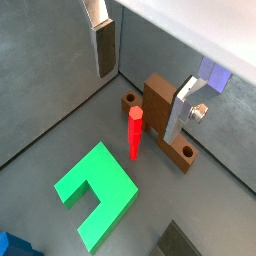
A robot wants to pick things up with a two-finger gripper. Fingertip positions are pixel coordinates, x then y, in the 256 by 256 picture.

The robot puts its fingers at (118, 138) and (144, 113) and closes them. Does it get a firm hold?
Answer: Yes

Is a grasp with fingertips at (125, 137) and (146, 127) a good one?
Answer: Yes

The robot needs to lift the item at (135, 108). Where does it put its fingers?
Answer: [[121, 127], [147, 130]]

